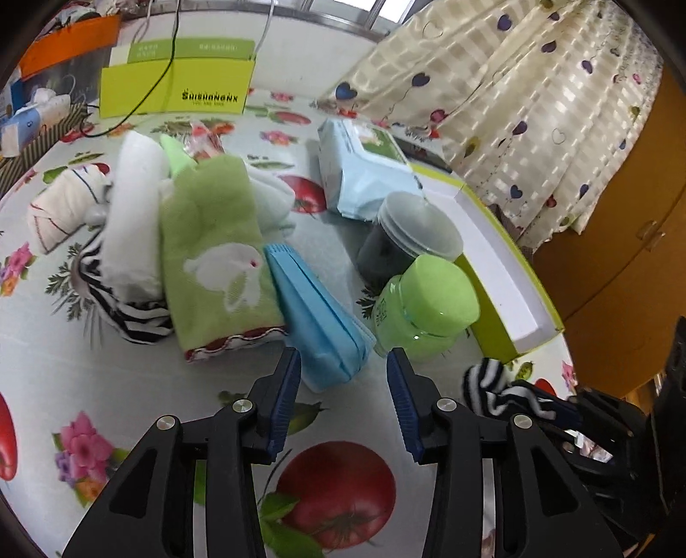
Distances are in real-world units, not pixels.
[request] What is the distance between the point at <544, 397> and the point at <386, 134>, measured point to point?
[reply] roughly 29.7 cm
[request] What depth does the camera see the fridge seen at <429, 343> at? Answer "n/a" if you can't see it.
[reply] n/a
[request] If I'm looking through this camera, how far away is the striped cloth seen at <129, 313>? Answer "n/a" if you can't see it.
[reply] roughly 10.6 cm
[request] Is the point at <300, 64> located more distant from the camera compared to the point at <423, 489>? Reply YES or NO.
[reply] YES
[request] Give a pixel on the green rabbit towel, and its distance along the optical axis in cm. Answer "n/a" if you can't see it.
[reply] <219, 257>, 12.1 cm
[request] Camera-to-blue pouch seen at <315, 317> range? Answer "n/a" if you can't see it.
[reply] roughly 12.7 cm
[request] Depth reading at the white roll seen at <131, 222>? Answer "n/a" if you can't see it.
[reply] roughly 10.3 cm
